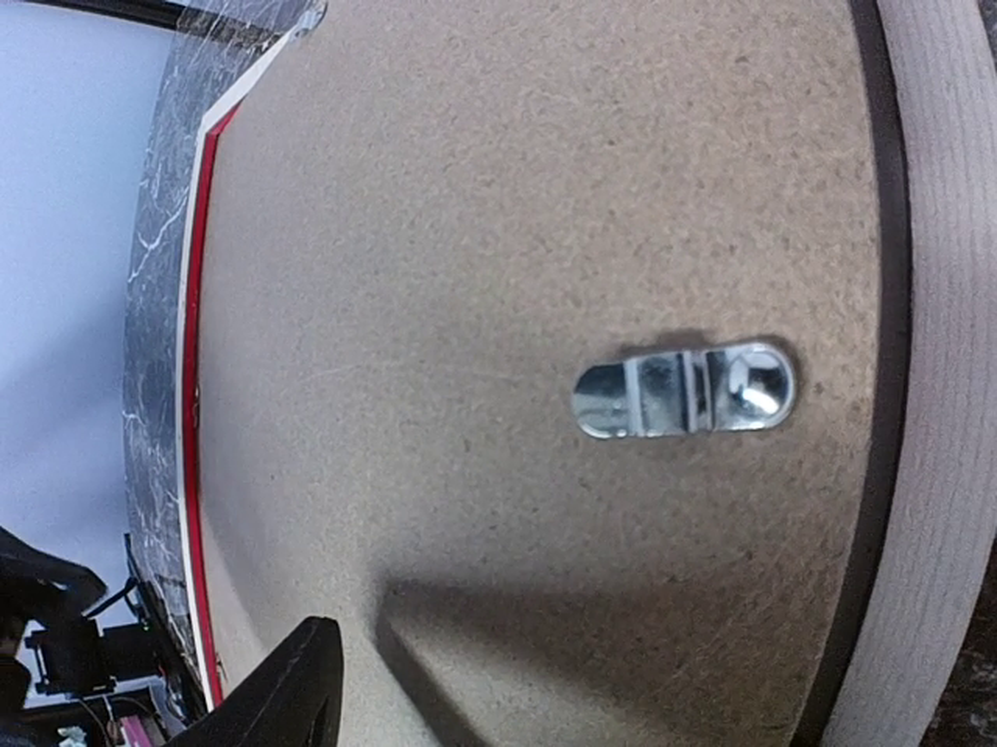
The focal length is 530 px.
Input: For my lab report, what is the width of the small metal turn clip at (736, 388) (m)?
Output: 0.010 m
